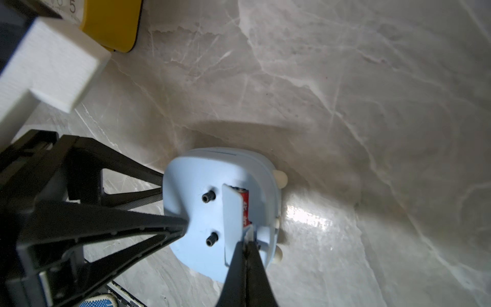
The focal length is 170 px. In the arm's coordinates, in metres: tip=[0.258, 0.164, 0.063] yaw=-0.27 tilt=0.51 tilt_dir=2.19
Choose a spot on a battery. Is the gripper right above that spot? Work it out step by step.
Battery: pixel (244, 193)
Spot straight below the gripper: (256, 234)
Error right in the image: about -0.007 m
Error up in the image: about 0.025 m
Image right, in the arm's axes = (cos(yaw), sin(yaw)) = (cos(-0.27), sin(-0.27)) = (0.964, -0.267)
Image up, in the arm's axes = (-sin(yaw), cos(yaw)) = (0.267, 0.964)
Move = error right * image right + error up * image up = -0.007 * (0.964, -0.267) + 0.025 * (0.267, 0.964) = (0.000, 0.026) m
Target = tip + move = (0.258, 0.164) + (0.000, 0.026) = (0.258, 0.190) m
Length of the move = sqrt(0.000^2 + 0.026^2) = 0.026 m
Lined up (within 0.02 m)? 0.026 >= 0.02, so no
